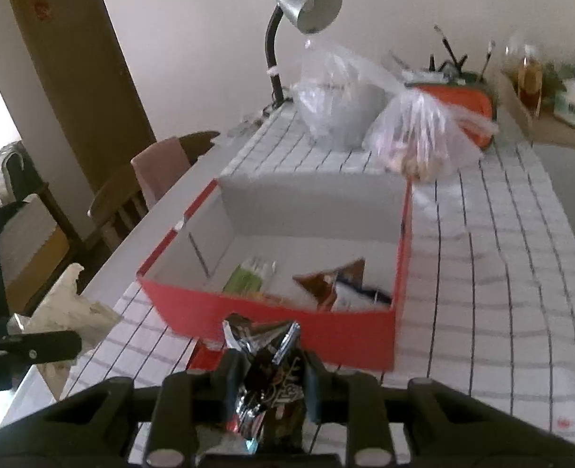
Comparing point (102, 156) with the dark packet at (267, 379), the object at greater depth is point (102, 156).
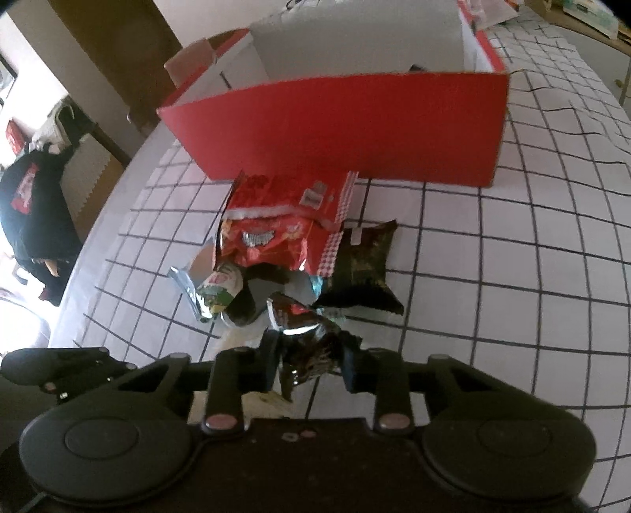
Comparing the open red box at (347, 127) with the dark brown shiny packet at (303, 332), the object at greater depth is the open red box.
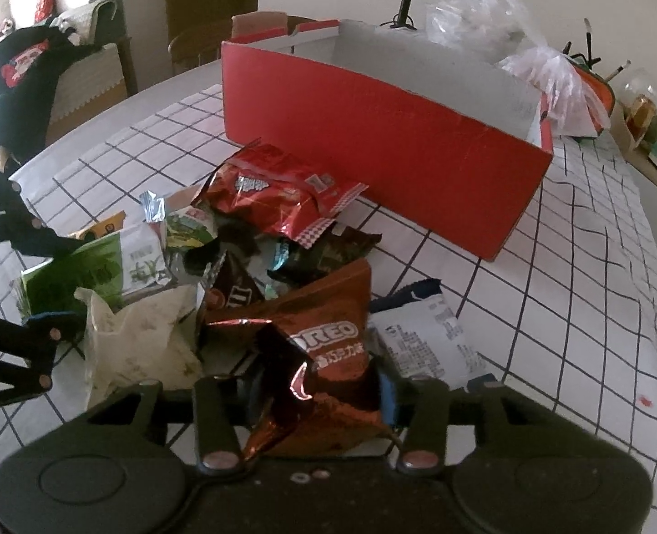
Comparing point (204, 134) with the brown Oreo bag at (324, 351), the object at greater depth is point (204, 134).
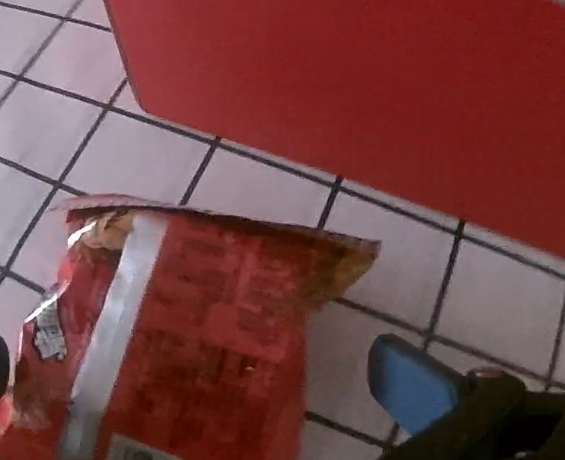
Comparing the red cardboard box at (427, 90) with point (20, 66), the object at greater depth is point (20, 66).
